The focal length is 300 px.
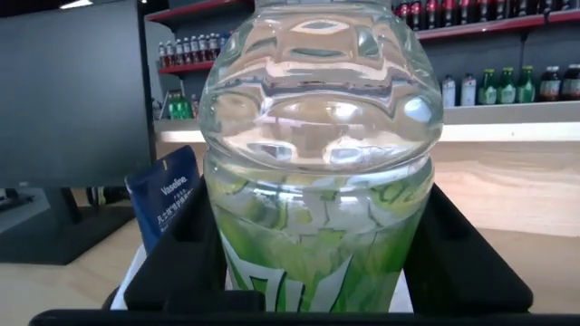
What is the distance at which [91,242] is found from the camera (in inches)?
20.07

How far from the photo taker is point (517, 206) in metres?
0.399

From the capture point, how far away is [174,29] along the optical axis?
85.73 inches

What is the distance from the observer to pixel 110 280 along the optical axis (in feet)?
1.360

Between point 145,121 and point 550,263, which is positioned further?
point 145,121

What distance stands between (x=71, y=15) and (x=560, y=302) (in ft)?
2.313

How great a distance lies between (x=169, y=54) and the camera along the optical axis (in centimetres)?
210.4

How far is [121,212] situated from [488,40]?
1.839 meters

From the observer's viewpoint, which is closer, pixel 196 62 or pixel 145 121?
pixel 145 121

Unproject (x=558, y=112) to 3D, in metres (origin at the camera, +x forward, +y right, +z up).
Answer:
(0.308, 0.287, 0.052)

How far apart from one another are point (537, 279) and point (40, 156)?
2.423 ft

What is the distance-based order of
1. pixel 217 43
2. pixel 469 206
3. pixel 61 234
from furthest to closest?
1. pixel 217 43
2. pixel 61 234
3. pixel 469 206

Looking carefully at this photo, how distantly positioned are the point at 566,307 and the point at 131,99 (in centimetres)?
58.5

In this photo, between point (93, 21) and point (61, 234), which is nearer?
point (93, 21)

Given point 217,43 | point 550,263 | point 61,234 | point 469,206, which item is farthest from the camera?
point 217,43

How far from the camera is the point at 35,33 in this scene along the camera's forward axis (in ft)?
1.484

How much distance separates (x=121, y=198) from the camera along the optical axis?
0.678 meters

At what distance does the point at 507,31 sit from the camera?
1.496 metres

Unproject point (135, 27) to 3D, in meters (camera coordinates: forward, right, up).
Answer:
(0.424, -0.218, 0.194)

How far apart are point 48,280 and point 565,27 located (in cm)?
213.6

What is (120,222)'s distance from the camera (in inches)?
22.55

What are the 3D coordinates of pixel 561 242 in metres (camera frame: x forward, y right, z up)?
(0.373, 0.350, -0.102)

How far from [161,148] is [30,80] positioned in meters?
0.224
